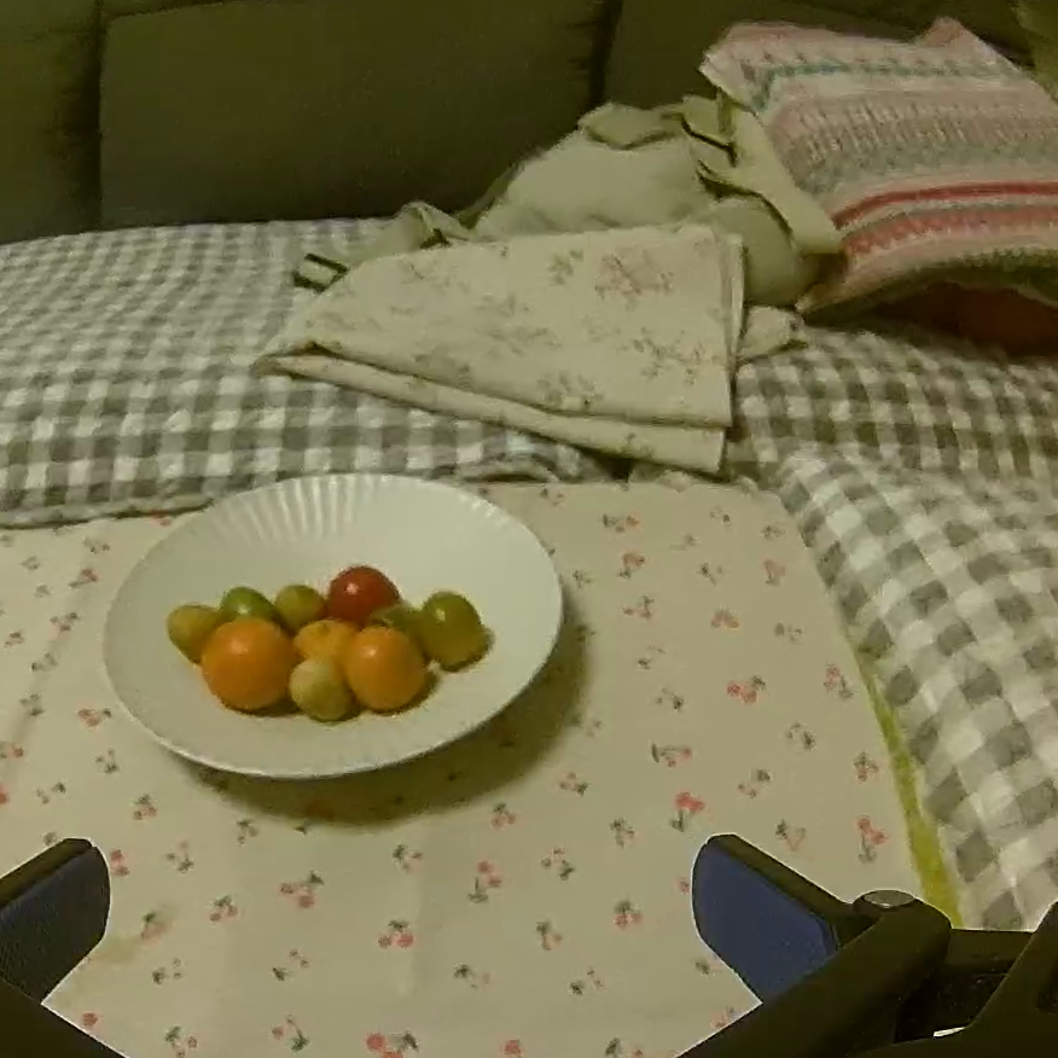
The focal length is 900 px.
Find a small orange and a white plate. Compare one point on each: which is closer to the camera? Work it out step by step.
Small orange: pixel (250, 662), depth ≈ 37.8 cm
White plate: pixel (431, 538), depth ≈ 46.1 cm
Depths: 37.8 < 46.1
Closer to the camera: small orange
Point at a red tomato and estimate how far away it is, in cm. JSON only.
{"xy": [356, 592], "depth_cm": 42.0}
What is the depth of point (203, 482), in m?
0.526
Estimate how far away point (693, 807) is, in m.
0.345
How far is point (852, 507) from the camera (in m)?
0.424
